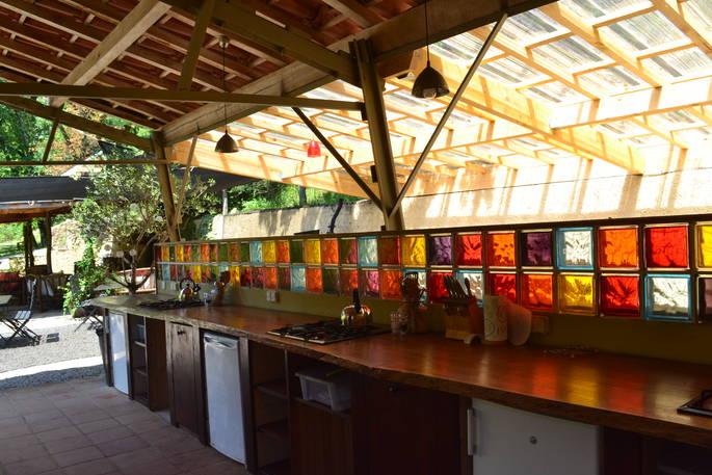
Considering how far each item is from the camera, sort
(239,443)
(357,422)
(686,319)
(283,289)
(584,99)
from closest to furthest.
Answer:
(686,319), (357,422), (239,443), (283,289), (584,99)

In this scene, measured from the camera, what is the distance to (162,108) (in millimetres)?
7531

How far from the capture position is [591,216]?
9336 mm

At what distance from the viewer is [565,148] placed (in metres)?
8.07

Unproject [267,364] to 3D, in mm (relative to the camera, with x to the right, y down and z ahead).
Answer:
(-547, 785, 3557)

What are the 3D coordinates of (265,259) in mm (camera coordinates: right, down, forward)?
(-724, 175, 4602)

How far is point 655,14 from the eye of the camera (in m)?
4.59

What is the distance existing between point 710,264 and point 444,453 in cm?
128

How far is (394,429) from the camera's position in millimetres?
2559

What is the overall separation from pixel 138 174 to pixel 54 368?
4.05 meters

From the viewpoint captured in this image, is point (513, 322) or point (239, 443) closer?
point (513, 322)

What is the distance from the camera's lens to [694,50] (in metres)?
5.18

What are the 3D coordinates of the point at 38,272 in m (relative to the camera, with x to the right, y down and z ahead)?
(-7.42, 0.83, 13.45)

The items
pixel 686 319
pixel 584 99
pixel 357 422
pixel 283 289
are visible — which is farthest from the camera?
pixel 584 99

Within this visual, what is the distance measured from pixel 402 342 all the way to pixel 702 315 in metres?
1.36

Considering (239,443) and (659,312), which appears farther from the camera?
(239,443)

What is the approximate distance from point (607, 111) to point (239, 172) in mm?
6435

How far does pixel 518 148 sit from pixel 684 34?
13.6 feet

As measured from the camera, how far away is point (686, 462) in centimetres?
179

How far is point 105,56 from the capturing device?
5609mm

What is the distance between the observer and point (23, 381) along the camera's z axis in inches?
249

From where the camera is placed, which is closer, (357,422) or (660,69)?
(357,422)

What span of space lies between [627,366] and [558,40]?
3.68 metres
